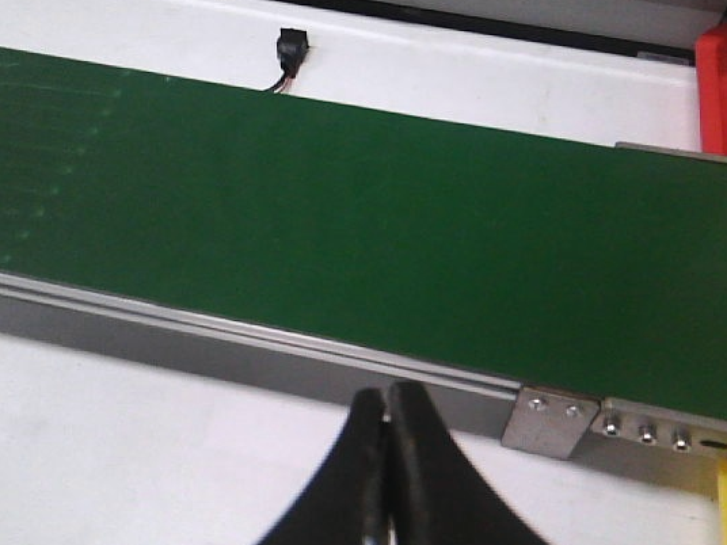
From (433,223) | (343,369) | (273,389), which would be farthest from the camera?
(273,389)

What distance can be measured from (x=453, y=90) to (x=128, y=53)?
0.816ft

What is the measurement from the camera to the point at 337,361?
0.992 feet

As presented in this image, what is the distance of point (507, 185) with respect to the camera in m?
0.343

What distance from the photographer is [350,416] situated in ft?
0.326

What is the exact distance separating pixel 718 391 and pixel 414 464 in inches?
9.41

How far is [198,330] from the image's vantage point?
313 mm

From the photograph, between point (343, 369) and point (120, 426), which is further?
point (120, 426)

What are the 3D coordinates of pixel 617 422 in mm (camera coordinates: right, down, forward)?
(107, 63, 281)

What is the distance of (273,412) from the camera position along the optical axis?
351 mm

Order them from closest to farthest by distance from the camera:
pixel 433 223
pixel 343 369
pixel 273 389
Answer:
pixel 343 369 → pixel 433 223 → pixel 273 389

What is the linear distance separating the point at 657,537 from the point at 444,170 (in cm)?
20.4

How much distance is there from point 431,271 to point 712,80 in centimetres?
27.3

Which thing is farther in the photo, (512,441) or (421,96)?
(421,96)

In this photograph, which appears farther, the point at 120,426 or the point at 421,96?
the point at 421,96

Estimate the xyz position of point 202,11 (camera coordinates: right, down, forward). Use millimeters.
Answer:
(-129, -210, 541)

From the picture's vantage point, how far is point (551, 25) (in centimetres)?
51.1

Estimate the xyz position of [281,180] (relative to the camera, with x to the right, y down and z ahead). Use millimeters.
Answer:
(-43, -48, 347)

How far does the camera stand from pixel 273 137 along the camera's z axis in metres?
0.364

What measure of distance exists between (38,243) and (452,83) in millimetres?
301

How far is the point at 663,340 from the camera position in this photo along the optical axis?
11.47 inches

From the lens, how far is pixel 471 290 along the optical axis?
30.8 cm

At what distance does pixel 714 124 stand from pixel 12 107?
0.422 meters
